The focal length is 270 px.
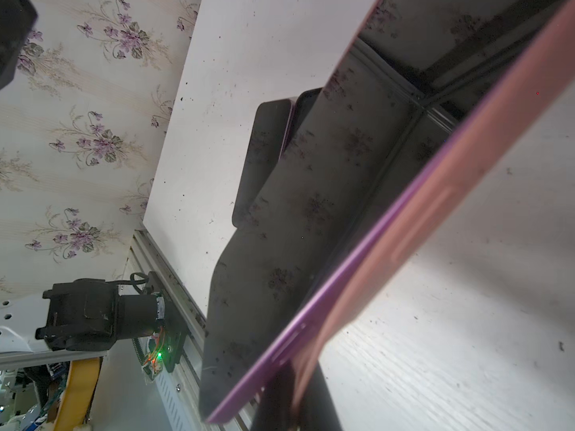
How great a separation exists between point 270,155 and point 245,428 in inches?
10.42

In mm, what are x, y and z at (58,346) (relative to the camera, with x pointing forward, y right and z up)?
(344, -289, -154)

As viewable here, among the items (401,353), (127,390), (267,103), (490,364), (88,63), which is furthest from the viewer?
(88,63)

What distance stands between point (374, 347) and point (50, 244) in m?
0.728

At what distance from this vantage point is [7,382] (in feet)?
2.971

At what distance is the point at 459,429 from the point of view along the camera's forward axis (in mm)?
144

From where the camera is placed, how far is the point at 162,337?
1.388ft

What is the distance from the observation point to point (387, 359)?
6.98 inches

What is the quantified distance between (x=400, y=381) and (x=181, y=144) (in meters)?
0.528

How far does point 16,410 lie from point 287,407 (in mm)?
1418

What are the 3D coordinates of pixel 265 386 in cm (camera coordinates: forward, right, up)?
(7.8, -0.6, -4.6)

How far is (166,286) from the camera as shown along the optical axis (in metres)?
0.479

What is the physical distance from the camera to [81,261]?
653 mm

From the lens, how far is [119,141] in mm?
640

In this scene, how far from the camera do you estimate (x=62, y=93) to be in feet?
1.846

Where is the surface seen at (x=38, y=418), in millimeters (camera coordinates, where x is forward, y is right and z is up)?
(659, -598, -455)

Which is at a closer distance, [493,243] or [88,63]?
[493,243]

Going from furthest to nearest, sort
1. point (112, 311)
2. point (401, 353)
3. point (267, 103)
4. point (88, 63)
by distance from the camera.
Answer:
point (88, 63)
point (112, 311)
point (267, 103)
point (401, 353)

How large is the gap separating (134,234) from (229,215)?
0.470 m

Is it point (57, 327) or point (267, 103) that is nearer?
point (267, 103)

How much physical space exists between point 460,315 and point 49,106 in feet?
2.495

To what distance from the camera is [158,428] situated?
40.6 centimetres

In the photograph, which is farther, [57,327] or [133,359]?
[133,359]
